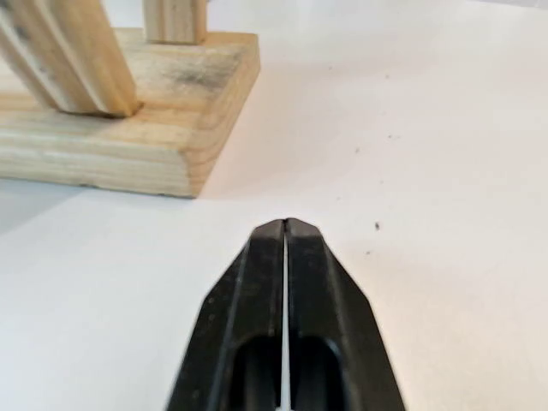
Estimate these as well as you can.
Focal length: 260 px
Pixel (491, 339) lies at roughly 9.7 cm from the camera.
The depth of pixel (255, 245) is 7.4 cm.
Pixel (484, 336) sits 9.8 cm from the camera.
Pixel (262, 181) is at a depth of 14.7 cm.
The depth of pixel (217, 167) is 15.4 cm.
Relative to the camera, pixel (169, 130) sits at a depth of 13.2 cm.
